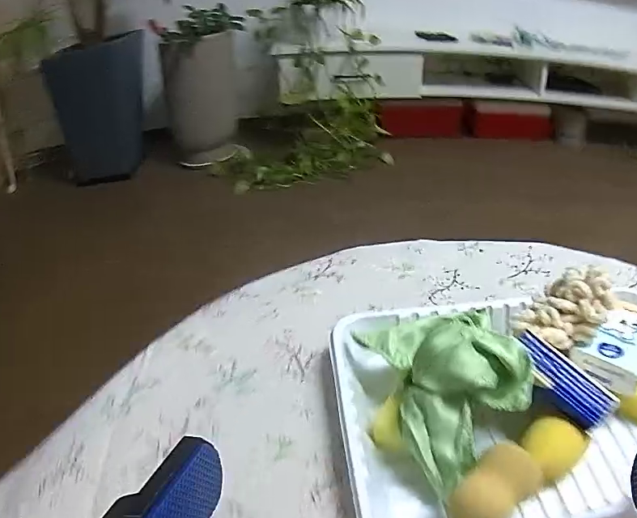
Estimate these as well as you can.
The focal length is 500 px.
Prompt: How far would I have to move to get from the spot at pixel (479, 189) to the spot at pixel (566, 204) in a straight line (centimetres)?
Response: 29.5

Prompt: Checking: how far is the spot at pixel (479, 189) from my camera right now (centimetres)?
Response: 158.0

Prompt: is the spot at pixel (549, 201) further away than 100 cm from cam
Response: yes

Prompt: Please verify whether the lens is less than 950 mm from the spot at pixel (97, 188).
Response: no

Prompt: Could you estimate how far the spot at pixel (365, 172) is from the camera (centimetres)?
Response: 172.0

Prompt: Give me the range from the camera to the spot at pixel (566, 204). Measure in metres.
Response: 1.489

